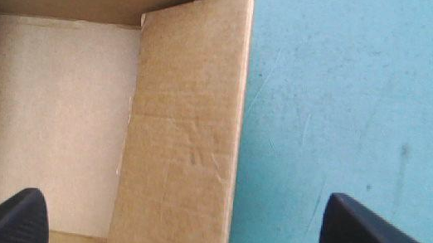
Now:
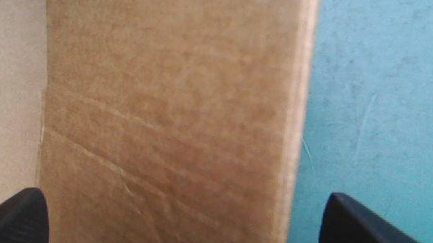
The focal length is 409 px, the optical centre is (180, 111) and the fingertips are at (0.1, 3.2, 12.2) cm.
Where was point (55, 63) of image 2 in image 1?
[141, 80]
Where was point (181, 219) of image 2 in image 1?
[200, 128]
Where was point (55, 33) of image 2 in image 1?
[143, 65]
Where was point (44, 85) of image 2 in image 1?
[133, 94]
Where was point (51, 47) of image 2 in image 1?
[140, 73]
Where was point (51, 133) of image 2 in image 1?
[135, 116]
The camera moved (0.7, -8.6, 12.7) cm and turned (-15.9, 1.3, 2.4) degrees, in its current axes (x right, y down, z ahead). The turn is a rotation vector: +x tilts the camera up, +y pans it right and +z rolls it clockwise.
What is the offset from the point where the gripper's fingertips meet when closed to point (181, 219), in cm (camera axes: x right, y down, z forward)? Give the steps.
Match in image 1: (200, 128)
Lens distortion: small
With the camera's turn undone = (200, 128) rotated by (15.9, -1.3, -2.4) degrees = (189, 12)
Parallax in y = 12 - 219 = -207 px
Pixels from centre = 12 - 111 = -99 px
Depth = (focal length × move down - pixels from centre × move ahead) / parallax = (409 × (-8.6) - (-99) × 12.7) / (-207) = (-3517.4 - (-1257.3)) / (-207) = -2260.1 / (-207) = 10.9 cm
Right of the camera = (x - centre x) × depth / focal length = (181 - 180) × 10.9 / 409 = 0.0 cm
Down from the camera = (y - centre y) × depth / focal length = (219 - 111) × 10.9 / 409 = 2.9 cm
Offset = (right, down, depth) - fingertips = (0.0, 2.9, 10.9) - (0.1, 3.2, 12.2) = (-0.1, -0.3, -1.3) cm
Is that point where the fingertips would close? yes
